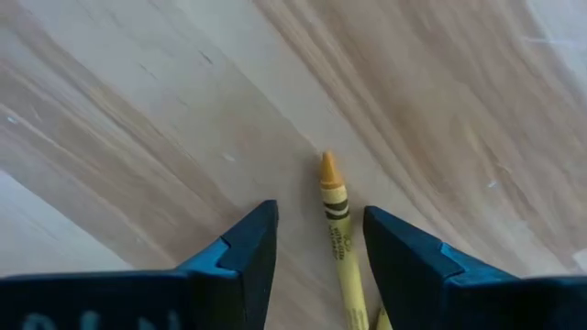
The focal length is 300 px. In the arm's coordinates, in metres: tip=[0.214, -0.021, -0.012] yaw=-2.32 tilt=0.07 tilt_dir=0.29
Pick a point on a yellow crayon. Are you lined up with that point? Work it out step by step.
Yellow crayon: pixel (337, 233)
Where the gripper would land: (328, 215)
Gap right in the picture ≈ 0.003 m
Gap up in the picture ≈ -0.006 m
Picture right, in the arm's axes = (cos(yaw), sin(yaw)) = (cos(-2.32), sin(-2.32)) = (-0.681, -0.732)
Picture up, in the arm's axes = (-sin(yaw), cos(yaw)) = (0.732, -0.681)
Move = gap right × picture right + gap up × picture up = 0.003 × (-0.681, -0.732) + (-0.006) × (0.732, -0.681) = (-0.006, 0.002) m
New position = tip + move = (0.214, -0.021) + (-0.006, 0.002) = (0.208, -0.019) m
Length of the move = √((-0.006)² + 0.002²) = 0.006 m
Lined up (within 0.02 m)? 0.006 < 0.02, so yes
